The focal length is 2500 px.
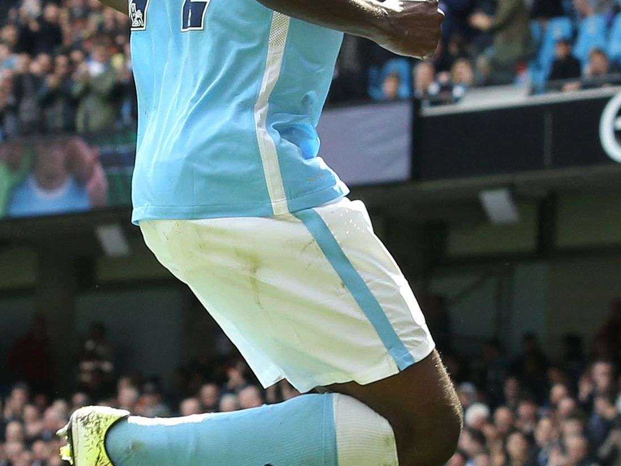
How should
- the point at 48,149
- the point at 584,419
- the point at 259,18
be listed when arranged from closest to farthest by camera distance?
the point at 259,18
the point at 584,419
the point at 48,149

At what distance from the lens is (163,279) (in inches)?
1096

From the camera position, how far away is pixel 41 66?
79.5 feet

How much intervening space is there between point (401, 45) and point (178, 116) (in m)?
0.46

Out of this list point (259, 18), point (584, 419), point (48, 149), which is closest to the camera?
point (259, 18)

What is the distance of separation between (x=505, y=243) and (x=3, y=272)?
6.71 metres

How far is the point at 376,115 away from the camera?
2173 cm

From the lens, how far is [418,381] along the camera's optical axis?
475 cm

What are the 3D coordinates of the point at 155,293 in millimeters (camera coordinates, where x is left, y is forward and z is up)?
(1716, 27937, -673)

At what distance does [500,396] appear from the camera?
2119 cm

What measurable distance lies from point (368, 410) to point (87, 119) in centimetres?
1917

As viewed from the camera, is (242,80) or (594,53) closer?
(242,80)

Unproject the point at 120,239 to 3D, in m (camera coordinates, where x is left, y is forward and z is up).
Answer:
(1.90, 25.18, -0.06)

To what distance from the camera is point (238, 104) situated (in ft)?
15.3

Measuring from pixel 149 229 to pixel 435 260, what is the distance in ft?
70.2

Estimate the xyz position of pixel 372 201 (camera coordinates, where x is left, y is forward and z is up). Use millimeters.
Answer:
(-582, 23666, 299)

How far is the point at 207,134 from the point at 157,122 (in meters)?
0.16

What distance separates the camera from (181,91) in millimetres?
4716

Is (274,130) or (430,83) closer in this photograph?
(274,130)

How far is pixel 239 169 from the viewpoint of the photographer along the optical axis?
465 cm

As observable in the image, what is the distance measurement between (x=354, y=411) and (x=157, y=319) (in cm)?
2321

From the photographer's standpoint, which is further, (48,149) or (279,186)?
(48,149)

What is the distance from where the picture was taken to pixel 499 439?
18.9 m
